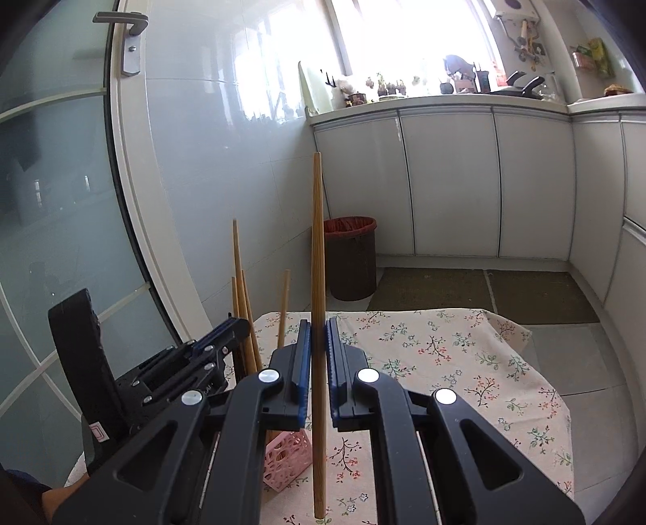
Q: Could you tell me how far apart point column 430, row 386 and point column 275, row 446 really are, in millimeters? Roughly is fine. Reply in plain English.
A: Point column 430, row 386 and point column 275, row 446 sit about 226 millimeters from each other.
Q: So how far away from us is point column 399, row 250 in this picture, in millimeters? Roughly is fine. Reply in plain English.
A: The range from the camera to point column 399, row 250 is 1119 millimeters.
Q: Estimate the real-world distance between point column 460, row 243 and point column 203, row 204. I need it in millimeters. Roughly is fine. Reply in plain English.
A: The actual distance between point column 460, row 243 and point column 203, row 204 is close to 996 millimeters.
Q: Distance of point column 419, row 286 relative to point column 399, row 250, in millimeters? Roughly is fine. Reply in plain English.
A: distance from point column 399, row 250 to point column 419, row 286 is roughly 213 millimeters
